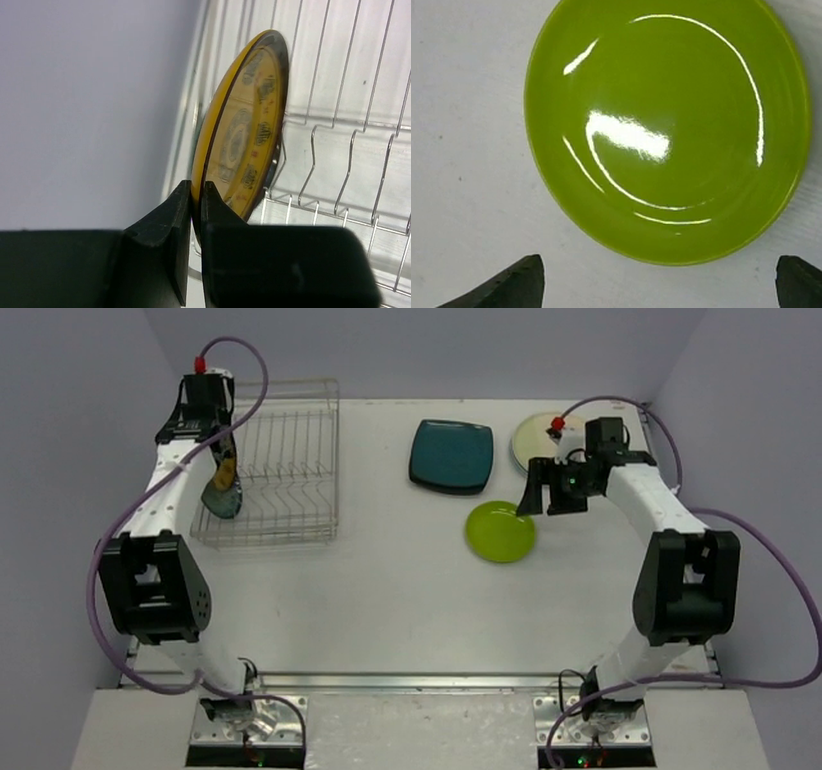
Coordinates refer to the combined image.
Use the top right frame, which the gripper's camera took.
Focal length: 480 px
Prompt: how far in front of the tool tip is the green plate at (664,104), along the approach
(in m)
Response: 0.112 meters

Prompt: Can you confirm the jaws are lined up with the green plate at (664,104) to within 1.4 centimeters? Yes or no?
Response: No

